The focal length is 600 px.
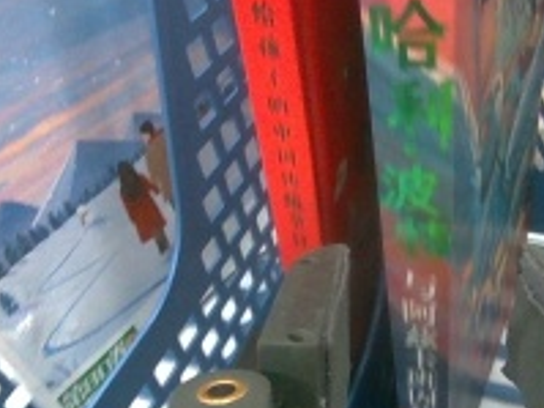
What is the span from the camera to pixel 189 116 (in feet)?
0.760

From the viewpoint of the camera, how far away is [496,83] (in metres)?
0.133

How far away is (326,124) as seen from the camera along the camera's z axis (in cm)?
12.5

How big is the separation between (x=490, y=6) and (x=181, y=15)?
0.131m

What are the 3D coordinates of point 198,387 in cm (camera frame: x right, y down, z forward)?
(-0.8, 2.1, 7.0)

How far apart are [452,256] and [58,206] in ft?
0.596

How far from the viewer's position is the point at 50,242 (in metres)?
0.260

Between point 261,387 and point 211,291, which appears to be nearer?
point 261,387

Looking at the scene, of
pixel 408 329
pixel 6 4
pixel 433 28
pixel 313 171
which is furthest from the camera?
pixel 6 4

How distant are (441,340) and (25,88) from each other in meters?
0.178

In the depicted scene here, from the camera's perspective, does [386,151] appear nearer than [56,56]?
Yes

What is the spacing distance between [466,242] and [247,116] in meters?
0.148

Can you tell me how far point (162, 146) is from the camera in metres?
0.296

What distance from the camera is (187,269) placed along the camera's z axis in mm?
244

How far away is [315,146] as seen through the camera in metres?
0.124

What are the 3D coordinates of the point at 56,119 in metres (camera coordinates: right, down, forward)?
(-0.081, -0.032, 0.251)

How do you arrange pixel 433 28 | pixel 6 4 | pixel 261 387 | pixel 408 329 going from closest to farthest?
pixel 261 387 → pixel 433 28 → pixel 408 329 → pixel 6 4

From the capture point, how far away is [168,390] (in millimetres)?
244

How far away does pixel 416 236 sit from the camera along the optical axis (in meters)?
0.125

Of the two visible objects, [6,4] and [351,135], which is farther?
[6,4]

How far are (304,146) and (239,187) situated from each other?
0.153 metres

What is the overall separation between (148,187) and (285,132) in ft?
0.606

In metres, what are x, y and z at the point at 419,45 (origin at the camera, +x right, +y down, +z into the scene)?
(0.025, -0.027, 0.099)
